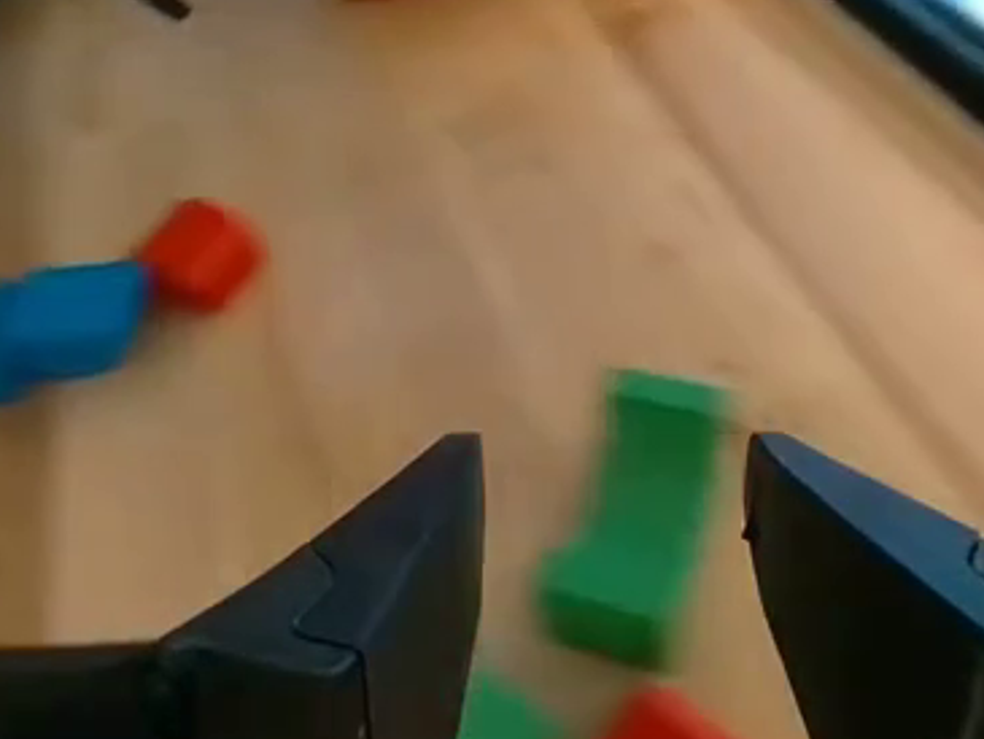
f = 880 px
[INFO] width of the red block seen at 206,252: 3.2 cm
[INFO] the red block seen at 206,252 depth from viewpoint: 27.8 cm
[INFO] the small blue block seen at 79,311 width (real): 3.8 cm
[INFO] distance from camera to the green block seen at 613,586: 18.1 cm
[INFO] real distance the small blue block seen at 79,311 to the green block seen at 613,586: 18.1 cm
